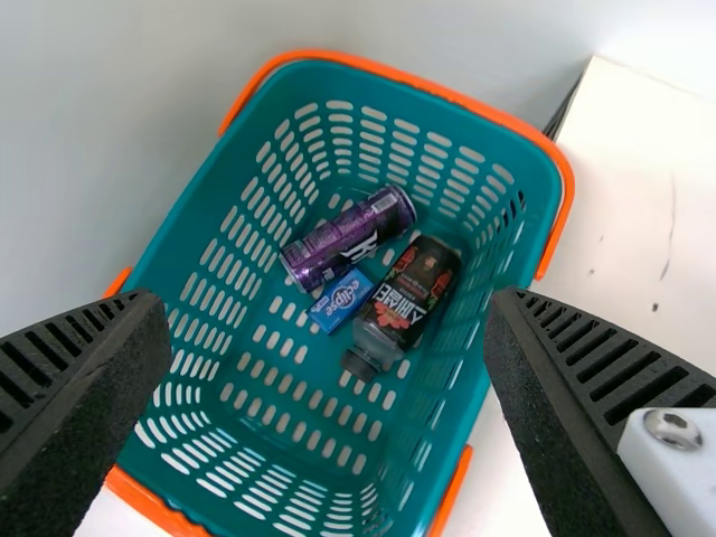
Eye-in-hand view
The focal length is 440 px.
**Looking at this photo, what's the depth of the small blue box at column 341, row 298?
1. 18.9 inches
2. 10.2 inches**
1.

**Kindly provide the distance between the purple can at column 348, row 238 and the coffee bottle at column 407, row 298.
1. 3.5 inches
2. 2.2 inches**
1.

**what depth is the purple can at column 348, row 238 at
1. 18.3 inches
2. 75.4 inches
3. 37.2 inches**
1.

